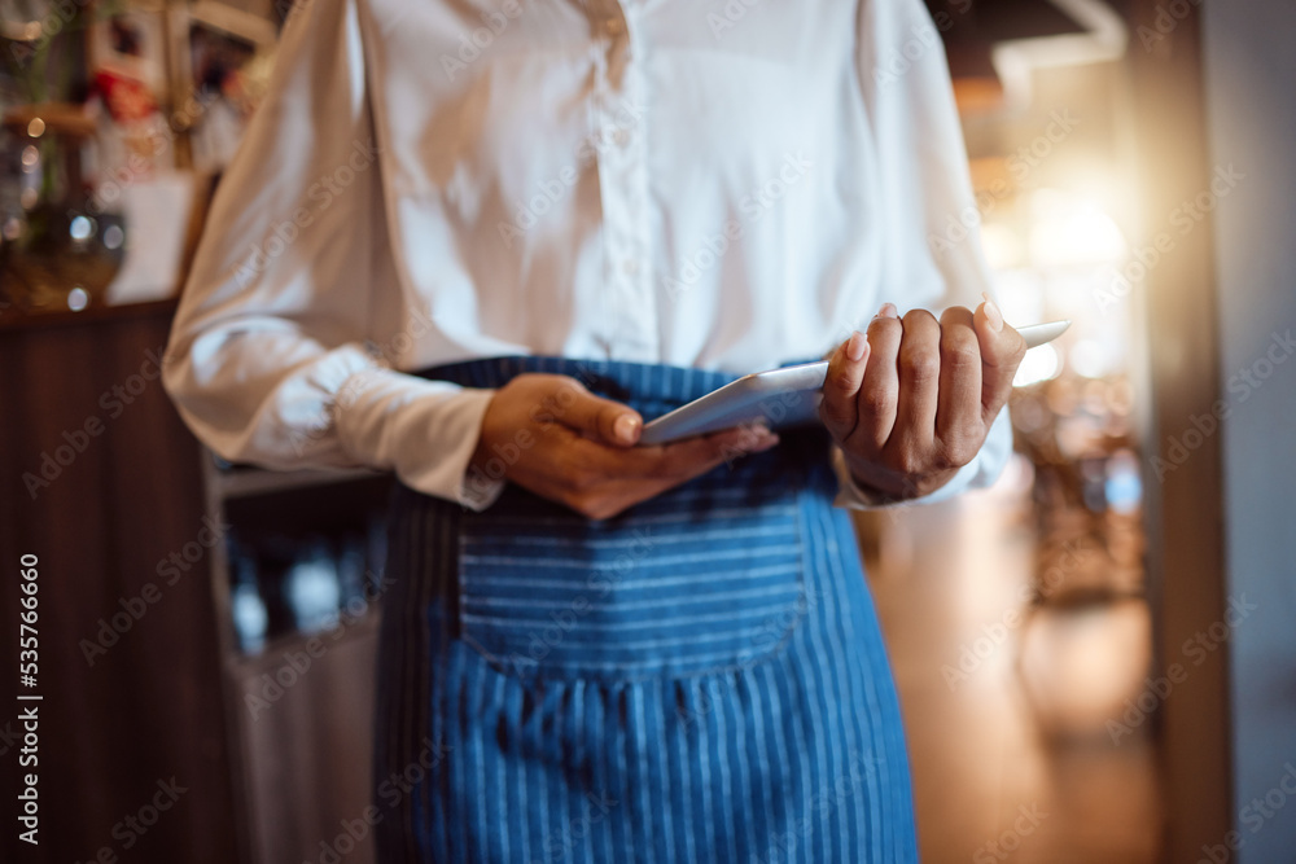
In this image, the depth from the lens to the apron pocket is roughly 77 centimetres.
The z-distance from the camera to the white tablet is 65 centimetres.
